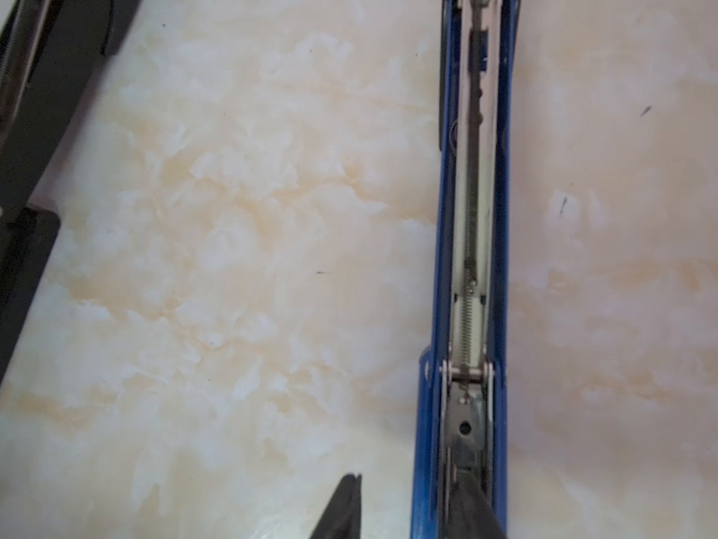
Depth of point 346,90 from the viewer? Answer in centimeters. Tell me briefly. Point 346,90 sits 16.5 centimeters from the camera.
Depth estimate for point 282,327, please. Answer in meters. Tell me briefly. Relative to the camera, point 282,327 sits at a depth of 0.156 meters.
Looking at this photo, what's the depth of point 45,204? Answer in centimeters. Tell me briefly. The camera sees point 45,204 at a depth of 19.2 centimeters.
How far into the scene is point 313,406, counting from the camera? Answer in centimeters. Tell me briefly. From the viewpoint of this photo, point 313,406 is 14.8 centimeters away.
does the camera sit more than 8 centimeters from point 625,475 yes
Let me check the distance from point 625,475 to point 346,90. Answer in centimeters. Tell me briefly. The distance of point 625,475 from point 346,90 is about 17.9 centimeters.
